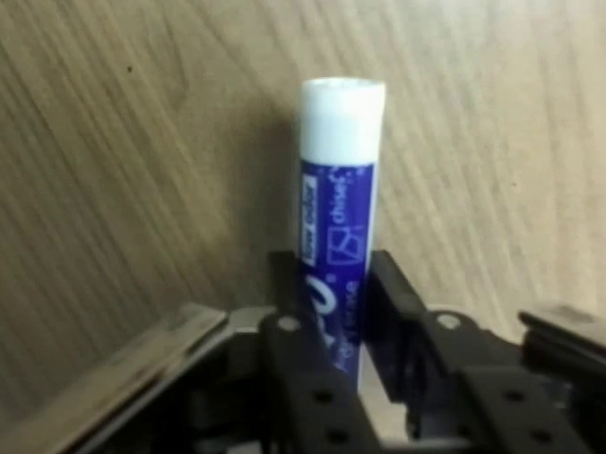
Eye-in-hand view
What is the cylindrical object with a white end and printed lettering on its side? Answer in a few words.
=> A low odor chisel-tip marker
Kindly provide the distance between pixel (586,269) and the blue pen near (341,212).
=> It comes to 3.6 inches.
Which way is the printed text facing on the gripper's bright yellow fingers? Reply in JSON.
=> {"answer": null, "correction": "The gripper's fingers are black, not bright yellow, and no printed text is visible on them."}
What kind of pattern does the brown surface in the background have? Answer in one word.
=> Woodgrain
